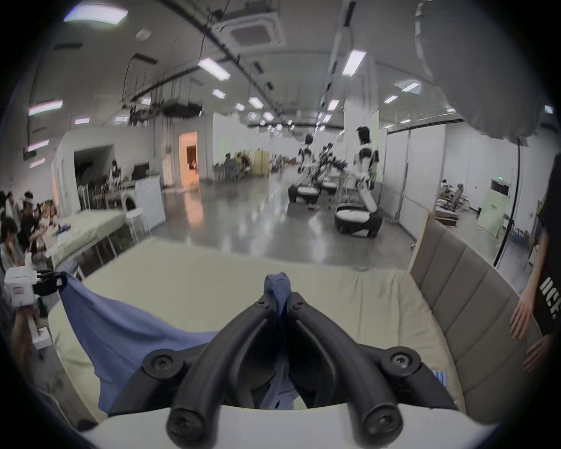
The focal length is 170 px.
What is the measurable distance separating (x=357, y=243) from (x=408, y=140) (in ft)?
7.111

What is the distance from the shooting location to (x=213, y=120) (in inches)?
228.02

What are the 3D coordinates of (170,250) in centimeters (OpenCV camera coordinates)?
(-77.9, 18.3, 100.2)

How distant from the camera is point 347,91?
416.1 centimetres

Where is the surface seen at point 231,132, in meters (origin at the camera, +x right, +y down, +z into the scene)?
(-2.429, -4.606, 7.288)

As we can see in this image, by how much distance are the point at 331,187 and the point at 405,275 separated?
4.144 metres

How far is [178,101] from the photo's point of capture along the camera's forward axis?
426.7 centimetres

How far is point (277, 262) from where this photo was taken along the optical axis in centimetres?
95.6

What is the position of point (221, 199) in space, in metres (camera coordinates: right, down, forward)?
(-1.562, -0.659, 4.193)

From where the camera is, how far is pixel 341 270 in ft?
2.889

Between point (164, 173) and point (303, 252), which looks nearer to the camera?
point (303, 252)

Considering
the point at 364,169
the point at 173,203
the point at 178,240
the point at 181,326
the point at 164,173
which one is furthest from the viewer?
the point at 164,173

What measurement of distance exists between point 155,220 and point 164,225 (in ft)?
0.742

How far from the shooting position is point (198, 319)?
543 mm

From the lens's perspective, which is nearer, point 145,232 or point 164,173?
point 145,232

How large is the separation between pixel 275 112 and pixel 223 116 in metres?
2.441

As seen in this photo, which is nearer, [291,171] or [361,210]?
[361,210]

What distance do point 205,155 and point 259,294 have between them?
24.368 ft

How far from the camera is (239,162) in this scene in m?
6.919

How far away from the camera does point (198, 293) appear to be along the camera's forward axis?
0.677 metres

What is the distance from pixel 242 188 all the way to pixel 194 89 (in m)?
5.629

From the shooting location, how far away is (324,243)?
7.046ft

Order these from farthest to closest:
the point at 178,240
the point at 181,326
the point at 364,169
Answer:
the point at 178,240, the point at 364,169, the point at 181,326
